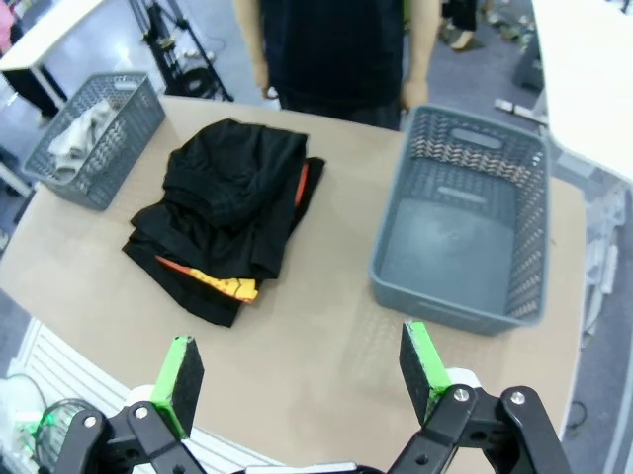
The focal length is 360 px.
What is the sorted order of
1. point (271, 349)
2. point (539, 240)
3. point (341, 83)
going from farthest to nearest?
point (341, 83) > point (271, 349) > point (539, 240)

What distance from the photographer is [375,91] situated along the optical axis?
79.7 centimetres

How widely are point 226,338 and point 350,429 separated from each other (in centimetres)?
22.7

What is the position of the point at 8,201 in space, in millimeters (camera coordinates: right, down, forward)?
(-2251, -321, 1935)

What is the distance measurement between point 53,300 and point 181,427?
0.682 meters

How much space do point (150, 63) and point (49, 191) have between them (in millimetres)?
1937

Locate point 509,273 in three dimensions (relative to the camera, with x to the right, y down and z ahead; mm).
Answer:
(309, 44, 513)

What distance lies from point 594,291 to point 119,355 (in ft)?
5.877

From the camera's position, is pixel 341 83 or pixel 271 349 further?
pixel 341 83

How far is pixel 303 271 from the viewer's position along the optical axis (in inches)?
21.83

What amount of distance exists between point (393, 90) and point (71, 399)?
1050 mm

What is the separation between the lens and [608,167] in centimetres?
58.1

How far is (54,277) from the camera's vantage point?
602 mm

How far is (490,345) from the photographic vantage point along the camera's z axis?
0.475 metres

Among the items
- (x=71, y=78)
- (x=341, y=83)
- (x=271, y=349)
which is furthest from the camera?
(x=71, y=78)

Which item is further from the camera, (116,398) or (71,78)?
(71,78)

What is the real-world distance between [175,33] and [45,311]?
2759 mm

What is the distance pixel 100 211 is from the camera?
25.67 inches

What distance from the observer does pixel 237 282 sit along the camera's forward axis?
486 millimetres

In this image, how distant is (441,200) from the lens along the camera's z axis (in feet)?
1.889

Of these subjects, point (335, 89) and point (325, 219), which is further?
point (335, 89)

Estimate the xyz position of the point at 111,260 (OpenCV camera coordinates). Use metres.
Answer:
(-0.383, 0.028, 0.602)

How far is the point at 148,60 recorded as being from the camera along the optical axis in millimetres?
2182
